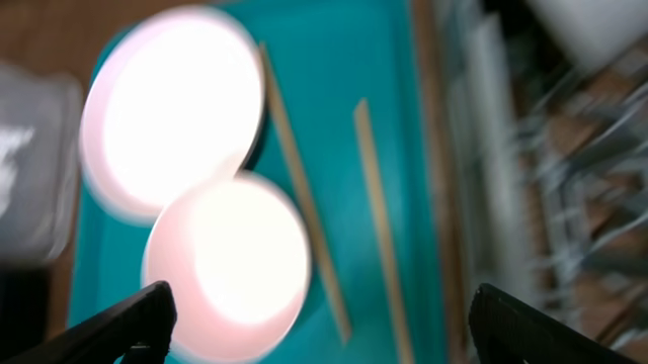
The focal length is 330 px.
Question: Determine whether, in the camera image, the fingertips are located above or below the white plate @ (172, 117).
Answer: below

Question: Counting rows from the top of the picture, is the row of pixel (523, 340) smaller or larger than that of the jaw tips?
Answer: larger

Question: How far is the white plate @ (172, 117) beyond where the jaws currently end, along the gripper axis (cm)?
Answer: approx. 22.0 centimeters

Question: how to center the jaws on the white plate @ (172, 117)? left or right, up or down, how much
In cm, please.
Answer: 13.5 centimeters to the left, 0.0 centimeters up

